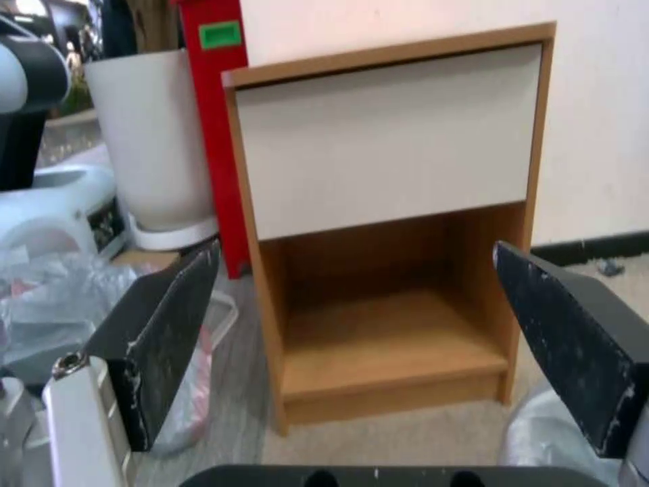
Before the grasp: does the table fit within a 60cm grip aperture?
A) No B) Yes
B
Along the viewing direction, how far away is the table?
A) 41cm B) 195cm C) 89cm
A
